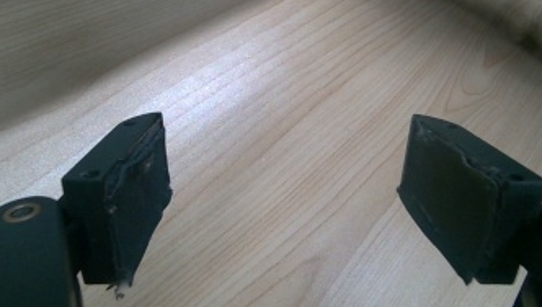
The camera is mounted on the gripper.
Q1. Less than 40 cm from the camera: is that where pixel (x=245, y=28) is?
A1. Yes.

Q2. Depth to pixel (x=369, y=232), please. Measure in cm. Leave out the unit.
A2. 18.4

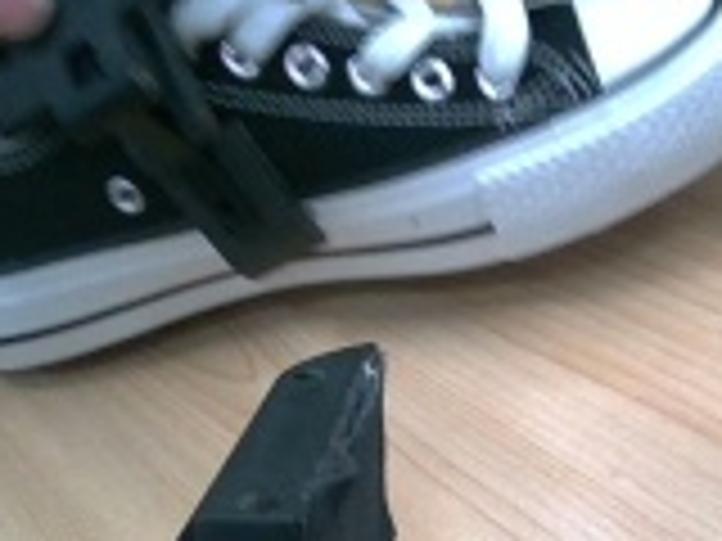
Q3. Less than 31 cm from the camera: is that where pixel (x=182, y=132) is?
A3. Yes.

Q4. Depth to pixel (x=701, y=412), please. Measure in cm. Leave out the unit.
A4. 22.6

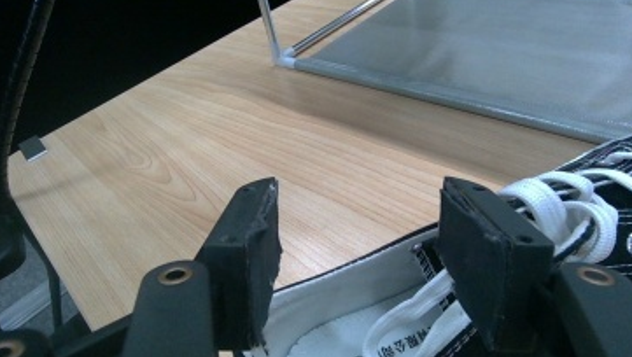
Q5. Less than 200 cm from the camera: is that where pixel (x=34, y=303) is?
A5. Yes.

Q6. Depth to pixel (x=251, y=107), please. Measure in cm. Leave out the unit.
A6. 37.8

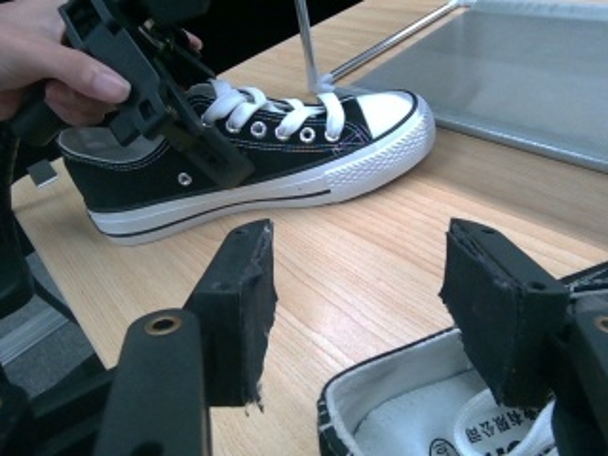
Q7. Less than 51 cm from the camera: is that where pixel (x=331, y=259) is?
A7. Yes.

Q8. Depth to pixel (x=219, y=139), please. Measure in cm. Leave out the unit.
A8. 24.7

